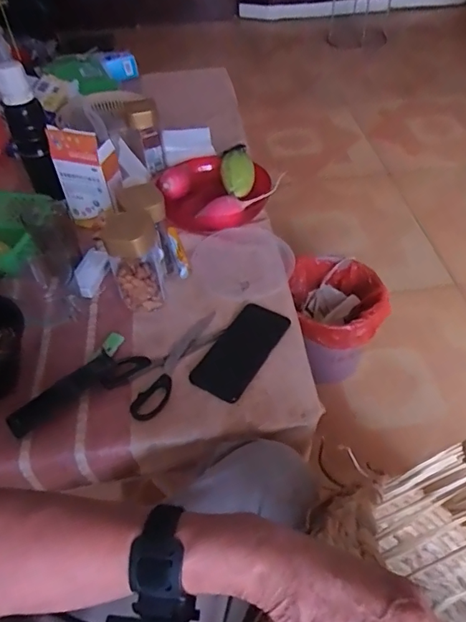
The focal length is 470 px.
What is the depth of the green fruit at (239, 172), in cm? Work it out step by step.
Edges: (241, 144), (240, 199)
Actual span across the line of sight ≈ 10.6 cm
Span in the image = √((241 − 240)² + (199 − 144)²) = 55 px
Depth = focal length × actual span / span in the image = 470 × 10.6 / 55 = 90.6 cm
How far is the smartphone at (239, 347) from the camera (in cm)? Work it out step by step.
Edges: (269, 309), (210, 394)
Actual span across the line of sight ≈ 14.7 cm
Span in the image = √((269 − 210)² + (394 − 309)²) = 103 px
Depth = focal length × actual span / span in the image = 470 × 14.7 / 103 = 67.1 cm
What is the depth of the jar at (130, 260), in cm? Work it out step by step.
Edges: (114, 212), (152, 311)
Actual span across the line of sight ≈ 15.8 cm
Span in the image = √((152 − 114)² + (311 − 212)²) = 106 px
Depth = focal length × actual span / span in the image = 470 × 15.8 / 106 = 70.1 cm
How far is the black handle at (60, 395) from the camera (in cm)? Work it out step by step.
Edges: (10, 430), (112, 358)
Actual span across the line of sight ≈ 16.4 cm
Span in the image = √((112 − 10)² + (430 − 358)²) = 125 px
Depth = focal length × actual span / span in the image = 470 × 16.4 / 125 = 61.7 cm
